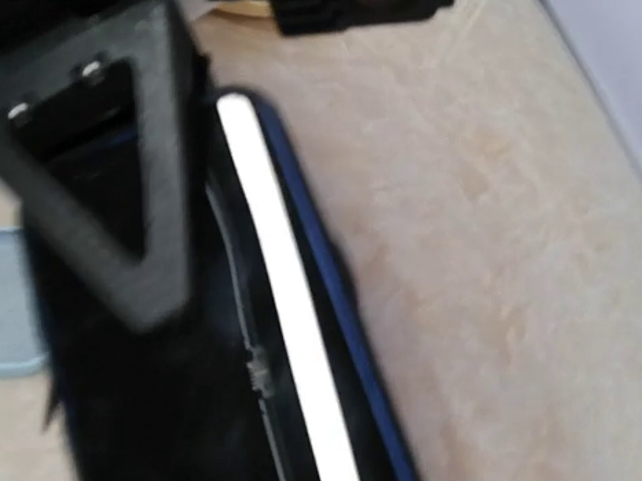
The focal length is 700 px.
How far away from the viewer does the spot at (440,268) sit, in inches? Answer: Approximately 17.0 in.
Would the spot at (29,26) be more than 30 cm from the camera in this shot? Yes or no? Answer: no
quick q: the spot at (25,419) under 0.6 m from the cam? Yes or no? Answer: yes
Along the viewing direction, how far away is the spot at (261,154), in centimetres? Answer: 16.7 cm from the camera.
